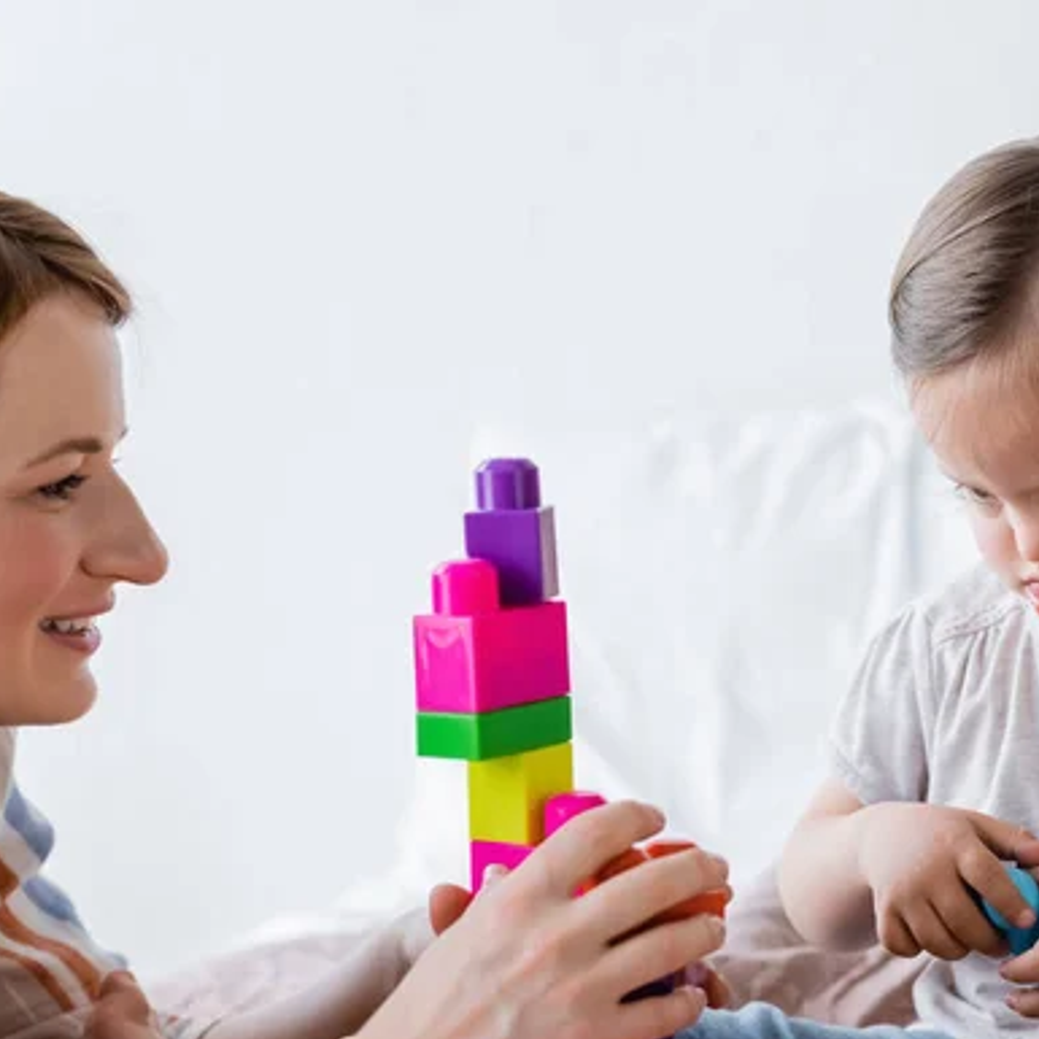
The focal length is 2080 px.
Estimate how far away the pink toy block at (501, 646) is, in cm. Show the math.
Endpoints: (412, 634), (567, 634)
Physical span ≈ 7.6 cm
Apparent span = 567 − 412 = 155 px
Distance = focal length × physical span ÷ apparent span = 2080 × 7.6 ÷ 155 = 102.0 cm
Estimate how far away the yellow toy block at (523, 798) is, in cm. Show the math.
Endpoints: (467, 787), (573, 787)
Physical span ≈ 5.4 cm
Apparent span = 573 − 467 = 106 px
Distance = focal length × physical span ÷ apparent span = 2080 × 5.4 ÷ 106 = 106.0 cm
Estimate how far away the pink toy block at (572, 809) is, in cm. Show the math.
Endpoints: (542, 836), (605, 798)
Physical span ≈ 3.6 cm
Apparent span = √((605 − 542)² + (836 − 798)²) = 74 px
Distance = focal length × physical span ÷ apparent span = 2080 × 3.6 ÷ 74 = 101.2 cm
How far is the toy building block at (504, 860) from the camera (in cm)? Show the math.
Endpoints: (469, 849), (533, 849)
Physical span ≈ 3.3 cm
Apparent span = 533 − 469 = 64 px
Distance = focal length × physical span ÷ apparent span = 2080 × 3.3 ÷ 64 = 107.2 cm
